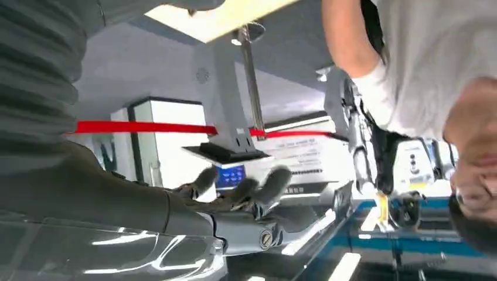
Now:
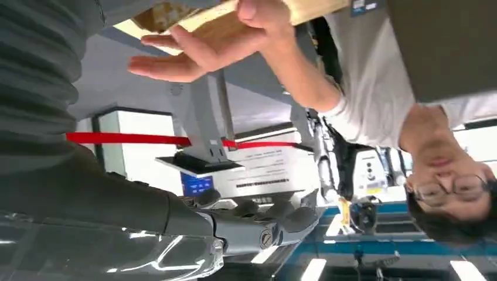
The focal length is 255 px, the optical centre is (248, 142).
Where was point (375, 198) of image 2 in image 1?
[419, 194]
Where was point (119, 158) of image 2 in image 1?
[152, 147]
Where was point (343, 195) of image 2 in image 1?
[381, 189]
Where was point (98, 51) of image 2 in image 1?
[128, 41]
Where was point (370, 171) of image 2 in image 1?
[413, 163]
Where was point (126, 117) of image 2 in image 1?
[159, 107]
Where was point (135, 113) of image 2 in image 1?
[167, 103]
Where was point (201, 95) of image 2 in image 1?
[228, 83]
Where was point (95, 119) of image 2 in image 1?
[130, 109]
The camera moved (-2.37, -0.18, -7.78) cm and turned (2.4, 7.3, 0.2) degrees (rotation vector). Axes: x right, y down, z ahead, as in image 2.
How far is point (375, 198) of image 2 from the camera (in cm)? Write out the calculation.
Same point in image 1: (419, 194)
Lens distortion: small
Corrected for the turn = (419, 194) rotated by (-2.4, -7.3, -0.2) degrees = (377, 201)
Disparity in y = 201 - 198 = 3 px, too small to triangulate
Estimated depth: about 188.3 cm
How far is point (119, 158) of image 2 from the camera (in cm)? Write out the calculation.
Same point in image 1: (152, 147)
Lens distortion: small
Corrected for the turn = (152, 147) rotated by (-2.4, -7.3, -0.2) degrees = (113, 159)
Disparity in x = 113 - 119 = -6 px, too small to triangulate
Estimated depth: about 331.7 cm
